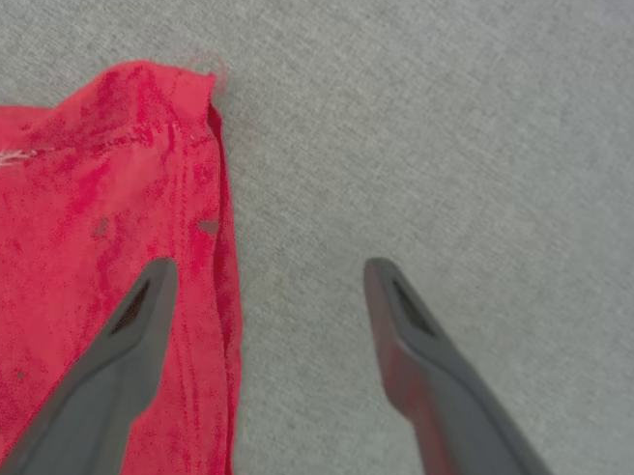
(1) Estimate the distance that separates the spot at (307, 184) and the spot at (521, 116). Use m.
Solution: 0.099 m
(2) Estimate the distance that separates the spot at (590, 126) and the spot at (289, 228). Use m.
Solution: 0.144 m
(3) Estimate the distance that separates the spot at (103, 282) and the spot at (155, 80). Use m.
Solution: 0.075 m
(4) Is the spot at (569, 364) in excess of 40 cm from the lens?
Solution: nope
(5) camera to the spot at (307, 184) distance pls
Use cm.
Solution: 18.5 cm
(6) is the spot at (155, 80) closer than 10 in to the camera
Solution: yep
